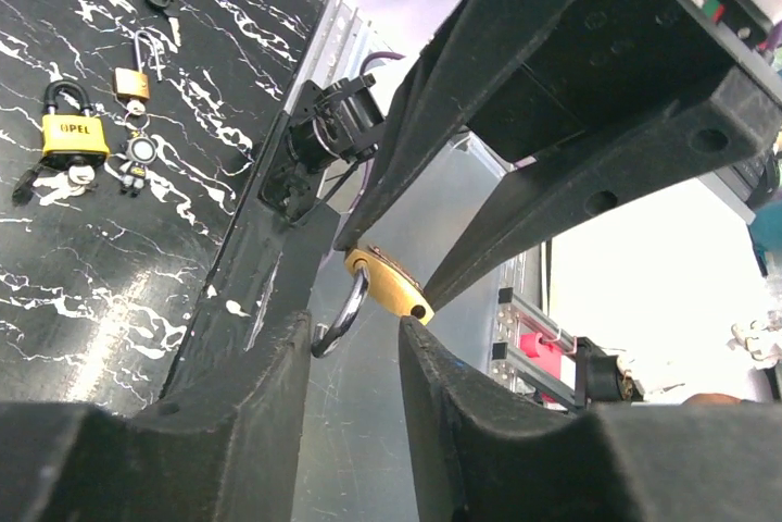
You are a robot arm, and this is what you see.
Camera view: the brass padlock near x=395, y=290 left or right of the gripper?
right

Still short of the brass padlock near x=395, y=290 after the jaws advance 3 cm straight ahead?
no

